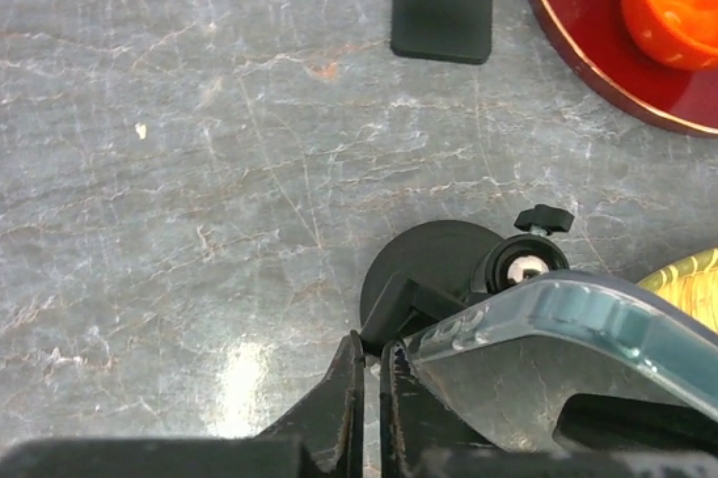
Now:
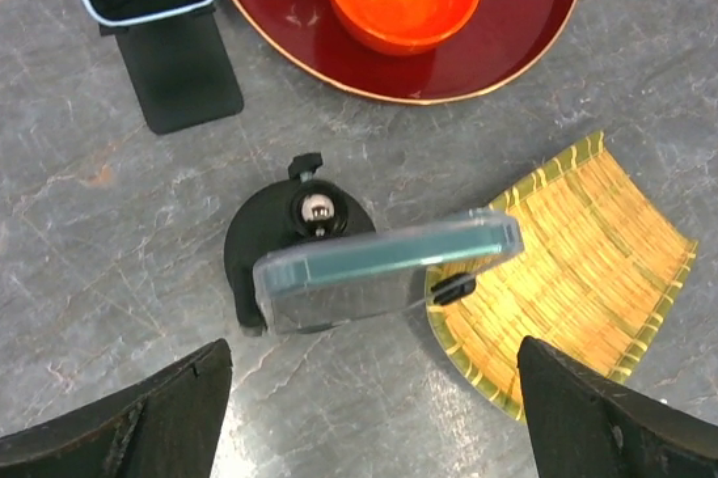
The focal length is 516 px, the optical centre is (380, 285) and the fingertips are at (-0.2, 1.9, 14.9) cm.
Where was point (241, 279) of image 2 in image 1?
[418, 231]
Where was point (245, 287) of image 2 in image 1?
[419, 241]
